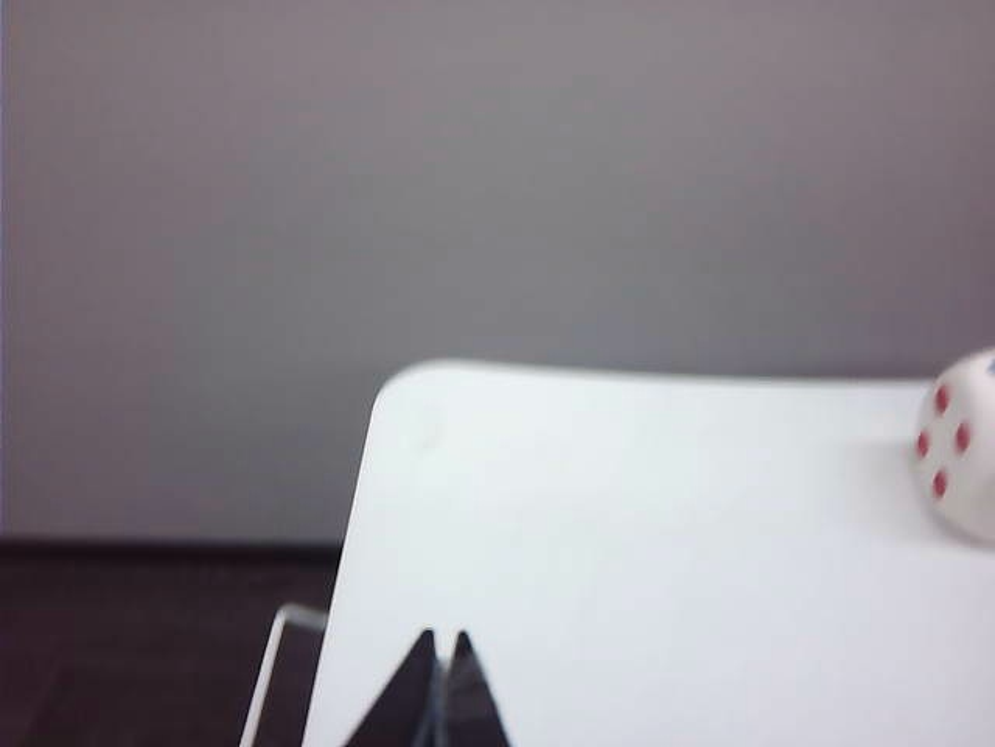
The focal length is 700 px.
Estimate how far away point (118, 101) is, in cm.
74.4
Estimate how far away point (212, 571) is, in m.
1.217
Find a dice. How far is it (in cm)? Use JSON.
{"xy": [955, 439], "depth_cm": 37.6}
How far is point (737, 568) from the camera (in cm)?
37.0
